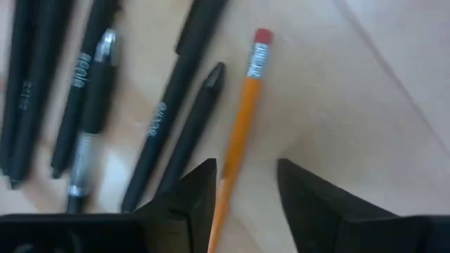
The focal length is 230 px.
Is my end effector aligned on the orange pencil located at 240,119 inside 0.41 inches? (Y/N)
N
